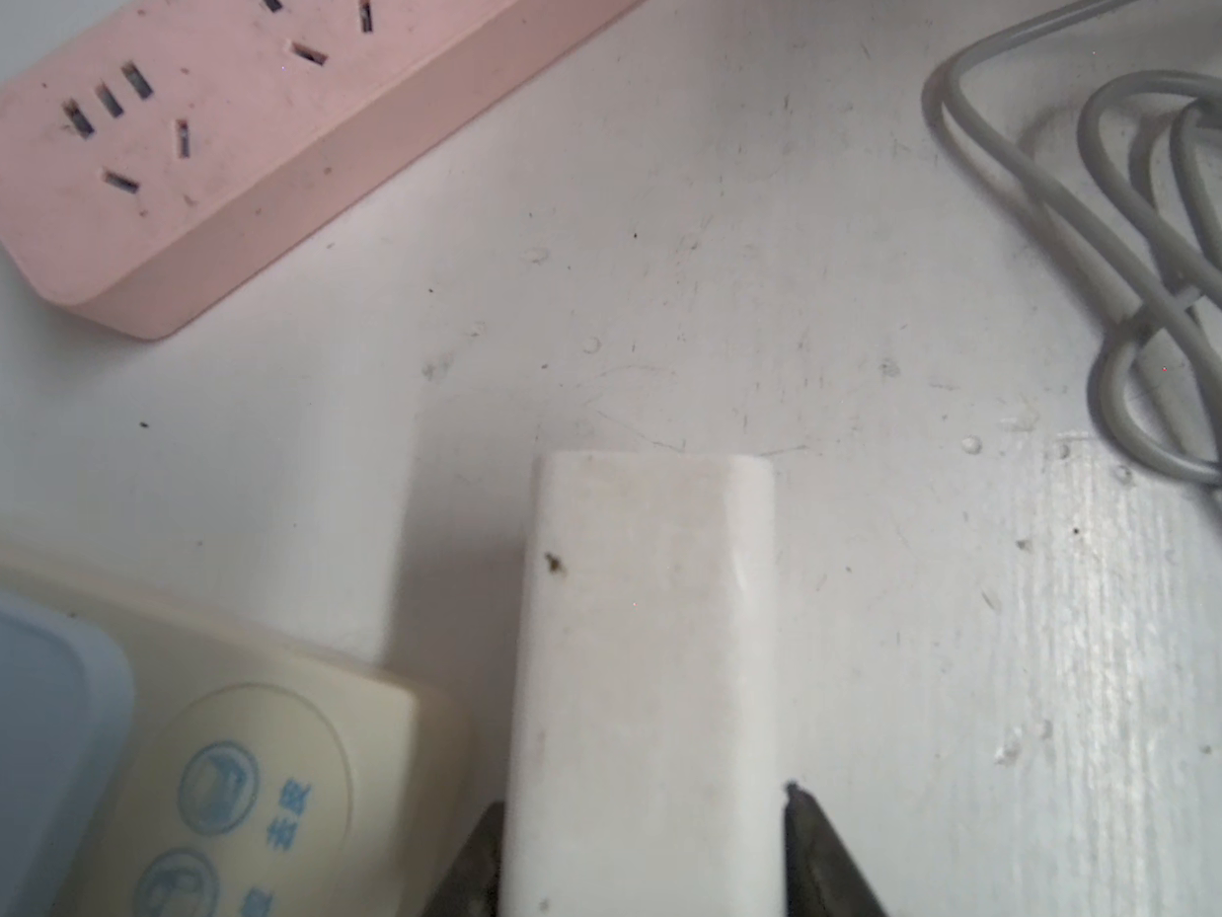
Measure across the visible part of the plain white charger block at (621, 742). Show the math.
True size ≈ 2.9 cm
Opposite edges: (513, 742), (775, 742)
Size in the image = 775 − 513 = 262 px
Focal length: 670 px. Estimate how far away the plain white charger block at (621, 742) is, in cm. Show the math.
Distance = focal length × true size ÷ size in the image = 670 × 2.9 ÷ 262 = 7.4 cm
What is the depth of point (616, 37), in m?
0.165
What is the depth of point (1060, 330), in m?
0.139
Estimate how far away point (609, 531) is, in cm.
7.8
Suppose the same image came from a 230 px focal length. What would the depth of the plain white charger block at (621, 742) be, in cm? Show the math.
Distance = focal length × true size ÷ size in the image = 230 × 2.9 ÷ 262 = 2.5 cm
